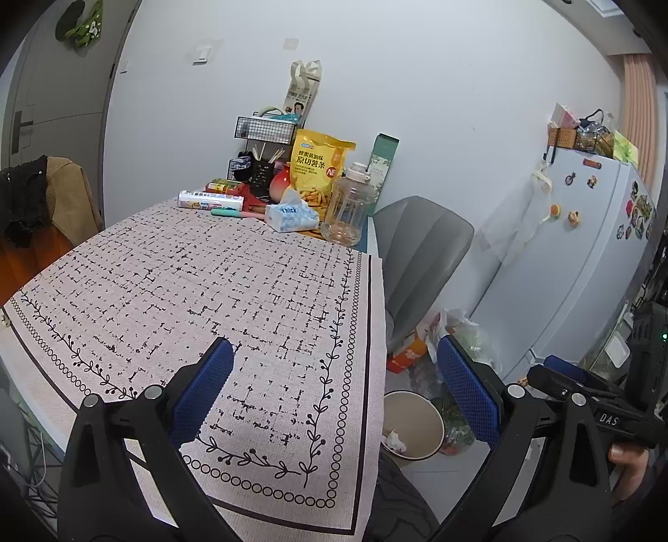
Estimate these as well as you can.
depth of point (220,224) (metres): 0.62
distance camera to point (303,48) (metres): 0.83
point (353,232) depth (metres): 0.73
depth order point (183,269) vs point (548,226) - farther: point (548,226)
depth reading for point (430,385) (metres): 1.08
